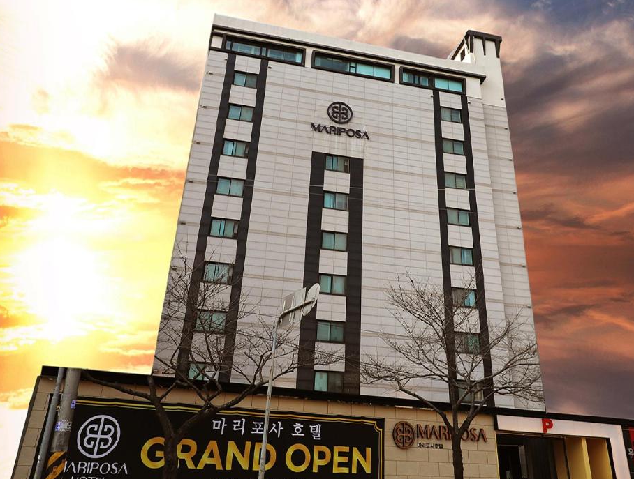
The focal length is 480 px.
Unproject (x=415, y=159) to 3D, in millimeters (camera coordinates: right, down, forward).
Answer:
(9341, -7592, 44993)

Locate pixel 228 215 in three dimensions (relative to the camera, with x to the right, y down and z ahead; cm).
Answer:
(-718, -194, 3916)

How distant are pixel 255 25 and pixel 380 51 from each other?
1302cm

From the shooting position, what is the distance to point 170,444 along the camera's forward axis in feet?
61.4

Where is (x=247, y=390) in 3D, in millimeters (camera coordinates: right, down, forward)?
(-2949, 6409, 20429)

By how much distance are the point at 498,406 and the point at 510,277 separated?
1194 cm

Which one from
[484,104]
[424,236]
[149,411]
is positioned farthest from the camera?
[484,104]

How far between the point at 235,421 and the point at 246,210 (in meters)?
20.5

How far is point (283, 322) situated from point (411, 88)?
126 ft

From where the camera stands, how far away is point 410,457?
23.6 m

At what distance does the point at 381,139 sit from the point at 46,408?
3469cm

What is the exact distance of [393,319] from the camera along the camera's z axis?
38.1 metres

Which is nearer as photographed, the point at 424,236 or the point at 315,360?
the point at 315,360

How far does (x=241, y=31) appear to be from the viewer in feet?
155

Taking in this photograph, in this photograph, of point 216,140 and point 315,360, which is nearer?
point 315,360

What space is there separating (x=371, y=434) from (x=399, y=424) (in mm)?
1525

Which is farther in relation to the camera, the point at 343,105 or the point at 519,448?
the point at 343,105

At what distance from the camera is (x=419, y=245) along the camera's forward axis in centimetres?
4120

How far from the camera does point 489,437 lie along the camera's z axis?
24931mm

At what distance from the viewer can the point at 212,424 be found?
862 inches

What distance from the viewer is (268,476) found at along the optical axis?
21.7 m

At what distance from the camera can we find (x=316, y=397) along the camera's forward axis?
23561mm

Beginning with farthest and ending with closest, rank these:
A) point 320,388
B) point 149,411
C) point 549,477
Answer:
1. point 320,388
2. point 549,477
3. point 149,411
